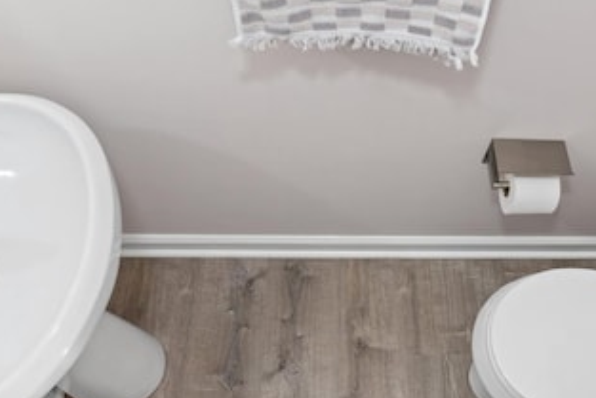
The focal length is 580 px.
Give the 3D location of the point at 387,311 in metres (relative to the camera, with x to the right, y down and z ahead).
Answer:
(0.27, 0.34, 1.68)

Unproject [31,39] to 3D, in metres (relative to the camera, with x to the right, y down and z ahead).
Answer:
(-0.45, -0.27, 1.07)

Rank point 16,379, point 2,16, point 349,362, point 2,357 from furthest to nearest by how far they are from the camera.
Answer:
point 349,362 > point 2,16 > point 2,357 > point 16,379

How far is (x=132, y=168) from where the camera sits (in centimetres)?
143

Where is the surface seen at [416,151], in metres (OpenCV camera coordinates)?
(0.28, -0.11, 1.32)

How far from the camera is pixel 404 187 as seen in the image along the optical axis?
57.9 inches

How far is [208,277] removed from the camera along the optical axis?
5.80 feet

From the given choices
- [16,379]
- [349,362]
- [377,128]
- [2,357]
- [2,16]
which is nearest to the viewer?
[16,379]

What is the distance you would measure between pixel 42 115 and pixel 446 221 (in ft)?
3.48

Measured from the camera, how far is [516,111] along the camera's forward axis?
117 centimetres

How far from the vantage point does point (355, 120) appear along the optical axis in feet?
4.04

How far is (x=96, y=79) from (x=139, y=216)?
0.57 m

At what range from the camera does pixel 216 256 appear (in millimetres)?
1793

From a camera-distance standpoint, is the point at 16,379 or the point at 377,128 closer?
the point at 16,379

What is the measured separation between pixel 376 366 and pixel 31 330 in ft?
3.26

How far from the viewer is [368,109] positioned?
119cm

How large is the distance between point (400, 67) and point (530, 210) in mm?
469

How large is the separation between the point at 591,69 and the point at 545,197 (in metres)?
0.30

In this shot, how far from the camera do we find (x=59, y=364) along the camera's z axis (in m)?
0.76

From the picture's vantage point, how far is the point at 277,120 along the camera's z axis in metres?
1.24

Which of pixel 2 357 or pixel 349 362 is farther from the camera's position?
pixel 349 362

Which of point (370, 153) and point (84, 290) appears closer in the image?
point (84, 290)

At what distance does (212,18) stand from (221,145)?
379 mm
